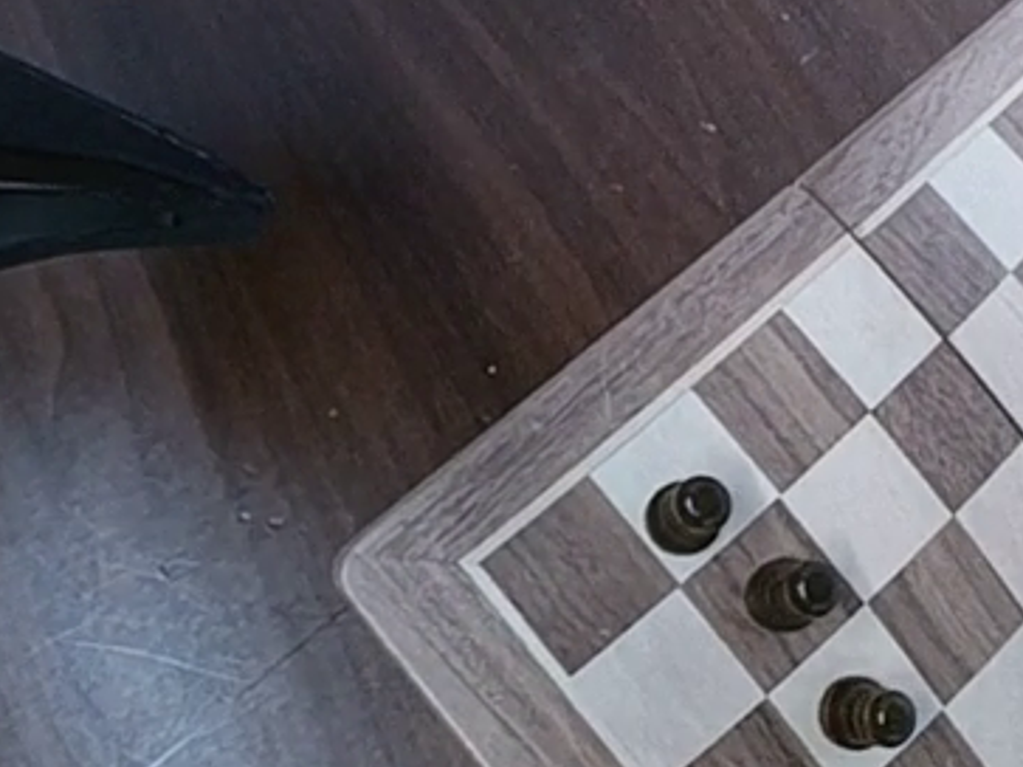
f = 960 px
how wide the dark pawn located at 691,508 is? A rough figure will do.
Answer: 2 centimeters
Where along the depth axis is the dark pawn located at 691,508, counting from the camera? A rough figure will do.
Answer: 19 centimeters
dist the board located at 968,379 to the dark pawn located at 691,508? A rough figure will do.
Answer: 8 centimeters
